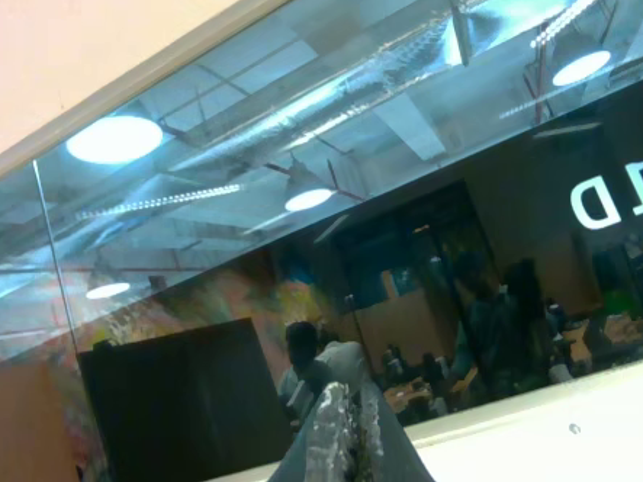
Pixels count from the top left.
**At what distance from the camera does point column 51, row 243 appear (mm)? Answer in JSON.**
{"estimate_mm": 1308}

**How far does point column 51, row 132 lie from the point of view of this shot (mm)? Answer in JSON.**
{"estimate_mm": 1141}

**Camera distance of point column 124, row 217 (mm)? Answer in JSON.**
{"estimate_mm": 1238}

**Tell me the distance from the camera to point column 373, row 263. In mm, please. Answer in JSON.**
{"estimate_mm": 943}

**Let me know the depth of point column 82, row 106. In mm, please. Answer in JSON.**
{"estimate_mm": 1086}

**Give me the range from the camera to point column 447, row 444. In mm, please. Answer in JSON.**
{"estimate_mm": 800}

**Distance from camera to point column 260, row 240: does it exceed 800 millimeters? Answer in JSON.**
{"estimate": true}

**Point column 260, row 240 to point column 373, row 263, how far (mm)? Answer in JSON.**
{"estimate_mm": 276}

